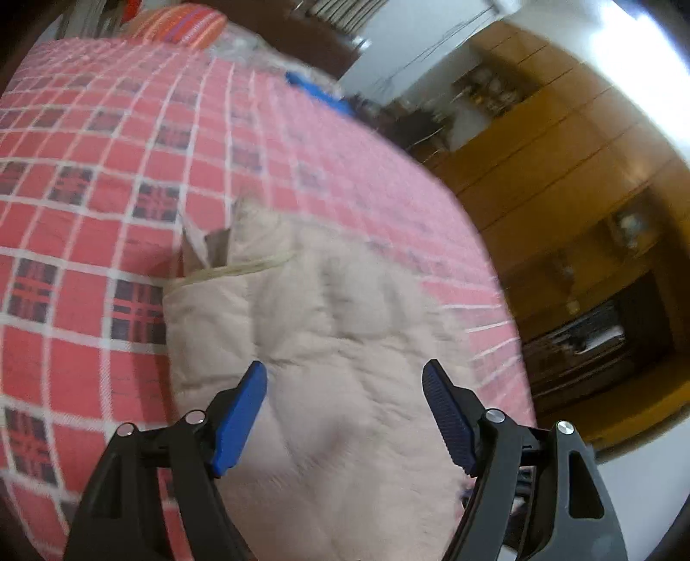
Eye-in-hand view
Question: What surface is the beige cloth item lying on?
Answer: A red checked bed cover

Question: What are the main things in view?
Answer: A beige cloth item, a red checked bed cover, a striped pillow, wooden furniture and the gripper's fingers with blue pads.

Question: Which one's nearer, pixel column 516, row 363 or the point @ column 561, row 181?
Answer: pixel column 516, row 363

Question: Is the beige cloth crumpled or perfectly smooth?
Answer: The beige cloth is crumpled, with visible wrinkles.

